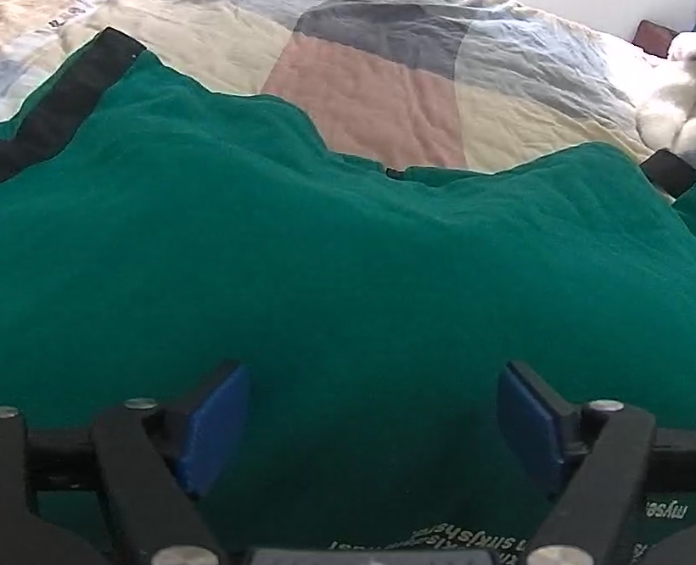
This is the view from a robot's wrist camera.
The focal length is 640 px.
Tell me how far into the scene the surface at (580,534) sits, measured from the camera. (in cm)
7 centimetres from the camera.
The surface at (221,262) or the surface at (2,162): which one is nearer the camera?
Looks like the surface at (221,262).
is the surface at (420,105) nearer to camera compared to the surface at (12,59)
No
